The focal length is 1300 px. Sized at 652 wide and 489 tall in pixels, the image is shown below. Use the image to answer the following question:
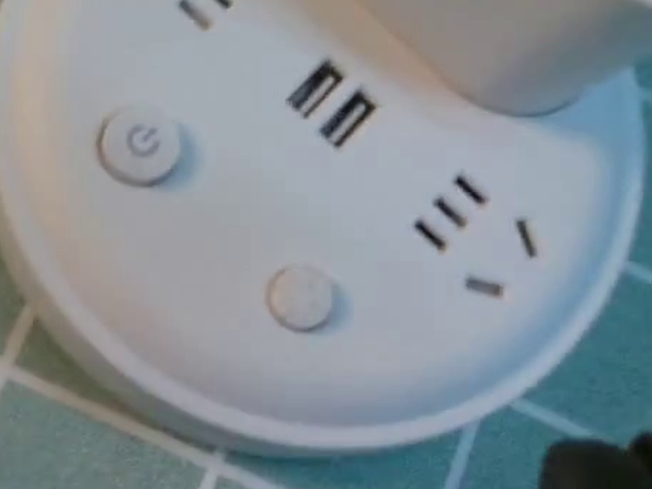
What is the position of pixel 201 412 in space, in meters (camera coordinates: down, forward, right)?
(0.032, 0.245, -0.023)

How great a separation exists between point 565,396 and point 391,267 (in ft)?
0.209

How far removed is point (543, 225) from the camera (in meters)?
0.270

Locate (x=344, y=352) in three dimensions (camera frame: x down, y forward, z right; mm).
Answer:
(21, 253, 3)

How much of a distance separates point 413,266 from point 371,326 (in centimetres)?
1.5

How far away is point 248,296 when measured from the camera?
0.248m

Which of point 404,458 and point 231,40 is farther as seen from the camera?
point 404,458

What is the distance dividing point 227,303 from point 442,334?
43 millimetres

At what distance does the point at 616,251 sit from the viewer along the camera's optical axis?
27.8 cm

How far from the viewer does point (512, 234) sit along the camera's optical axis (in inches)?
10.52

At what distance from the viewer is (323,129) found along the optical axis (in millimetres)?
258

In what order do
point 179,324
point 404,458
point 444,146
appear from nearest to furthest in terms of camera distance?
1. point 179,324
2. point 444,146
3. point 404,458

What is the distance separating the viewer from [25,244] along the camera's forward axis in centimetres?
23.8

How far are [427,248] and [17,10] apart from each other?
0.093 meters

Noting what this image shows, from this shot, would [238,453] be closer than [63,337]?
No

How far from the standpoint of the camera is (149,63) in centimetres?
24.8

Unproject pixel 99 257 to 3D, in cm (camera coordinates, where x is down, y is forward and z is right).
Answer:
(0.3, 24.1, -4.2)

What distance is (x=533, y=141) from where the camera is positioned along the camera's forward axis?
0.889 feet

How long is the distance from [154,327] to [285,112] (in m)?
0.050

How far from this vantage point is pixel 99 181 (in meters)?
0.242

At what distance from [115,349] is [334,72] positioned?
0.070 m

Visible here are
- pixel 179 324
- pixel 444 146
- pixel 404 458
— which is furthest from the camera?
pixel 404 458

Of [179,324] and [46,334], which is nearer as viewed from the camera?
[179,324]
